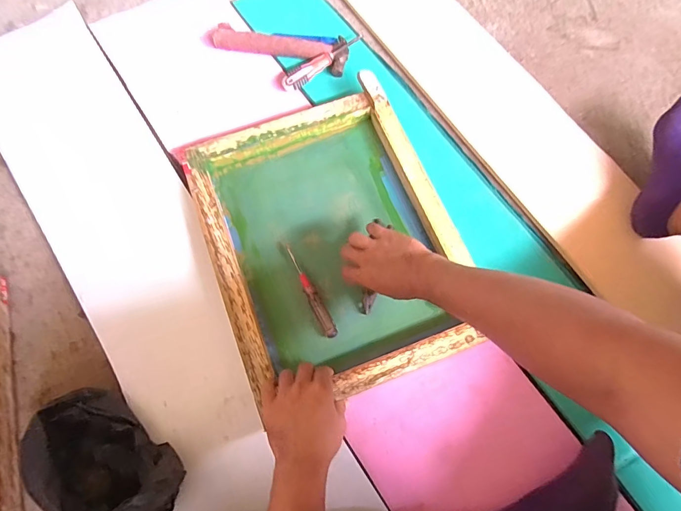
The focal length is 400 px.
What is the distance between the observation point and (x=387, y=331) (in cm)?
59.7

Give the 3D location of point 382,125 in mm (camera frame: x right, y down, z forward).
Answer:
(72, -226, 687)

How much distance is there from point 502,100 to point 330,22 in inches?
14.81

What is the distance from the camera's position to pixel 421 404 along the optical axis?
22.47 inches

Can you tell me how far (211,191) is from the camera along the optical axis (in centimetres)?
64.7

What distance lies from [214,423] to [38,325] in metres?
0.324

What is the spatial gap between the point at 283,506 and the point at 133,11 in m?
0.930

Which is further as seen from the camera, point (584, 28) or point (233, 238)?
point (584, 28)

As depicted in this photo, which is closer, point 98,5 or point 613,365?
point 613,365

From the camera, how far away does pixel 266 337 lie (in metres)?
0.603

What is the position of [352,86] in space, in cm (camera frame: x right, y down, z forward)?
(2.3, -31.6, 73.9)

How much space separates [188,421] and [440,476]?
0.361 meters

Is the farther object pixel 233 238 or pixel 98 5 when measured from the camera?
pixel 98 5

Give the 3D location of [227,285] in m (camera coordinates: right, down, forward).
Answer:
(-0.171, 0.046, 0.597)

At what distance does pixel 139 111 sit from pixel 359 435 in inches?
26.34

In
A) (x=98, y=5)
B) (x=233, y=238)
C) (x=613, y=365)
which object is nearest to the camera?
(x=613, y=365)

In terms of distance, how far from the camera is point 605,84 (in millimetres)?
758

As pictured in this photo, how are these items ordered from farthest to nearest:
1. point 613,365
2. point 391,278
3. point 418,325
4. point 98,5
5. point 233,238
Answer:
1. point 98,5
2. point 233,238
3. point 418,325
4. point 391,278
5. point 613,365

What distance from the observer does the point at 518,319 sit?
369mm

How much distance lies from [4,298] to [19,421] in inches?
7.44

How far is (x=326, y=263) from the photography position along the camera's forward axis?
2.114 feet

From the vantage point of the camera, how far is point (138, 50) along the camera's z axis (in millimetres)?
761

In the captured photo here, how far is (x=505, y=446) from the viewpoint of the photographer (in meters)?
0.543
